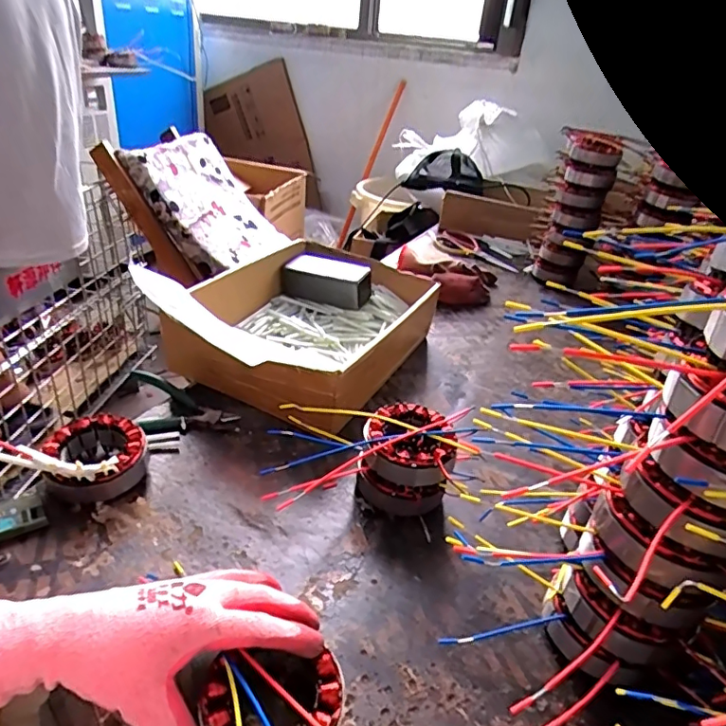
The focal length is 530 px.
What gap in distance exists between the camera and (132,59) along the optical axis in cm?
155.8

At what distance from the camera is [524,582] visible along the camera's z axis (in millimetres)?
461

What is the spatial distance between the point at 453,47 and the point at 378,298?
1432mm

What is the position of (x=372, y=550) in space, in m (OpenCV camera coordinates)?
(0.009, 0.164, 0.467)

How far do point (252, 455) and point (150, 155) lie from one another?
91.8 centimetres

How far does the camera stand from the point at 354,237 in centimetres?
137.0

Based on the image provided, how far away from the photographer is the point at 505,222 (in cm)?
119.9

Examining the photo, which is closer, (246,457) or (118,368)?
(246,457)

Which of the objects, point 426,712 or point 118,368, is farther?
point 118,368

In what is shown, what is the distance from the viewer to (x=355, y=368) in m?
0.561

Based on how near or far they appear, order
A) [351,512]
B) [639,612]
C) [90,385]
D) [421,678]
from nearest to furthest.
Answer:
[639,612], [421,678], [351,512], [90,385]

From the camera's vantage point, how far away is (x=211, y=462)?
536 millimetres

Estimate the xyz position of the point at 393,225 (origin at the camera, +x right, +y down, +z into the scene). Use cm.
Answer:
(8.0, -35.7, 137.6)

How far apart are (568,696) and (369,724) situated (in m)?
0.145

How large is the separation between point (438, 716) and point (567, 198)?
891 mm

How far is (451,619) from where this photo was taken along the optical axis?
0.420 metres

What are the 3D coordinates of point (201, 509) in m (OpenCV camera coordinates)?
(-0.146, 0.133, 0.482)

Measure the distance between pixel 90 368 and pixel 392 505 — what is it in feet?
3.552

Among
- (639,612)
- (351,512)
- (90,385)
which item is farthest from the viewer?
(90,385)

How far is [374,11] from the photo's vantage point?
6.123 ft

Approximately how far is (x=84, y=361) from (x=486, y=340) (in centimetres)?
100.0

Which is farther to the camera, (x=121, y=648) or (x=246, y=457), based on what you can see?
(x=246, y=457)

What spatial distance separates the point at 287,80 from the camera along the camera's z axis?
6.604ft
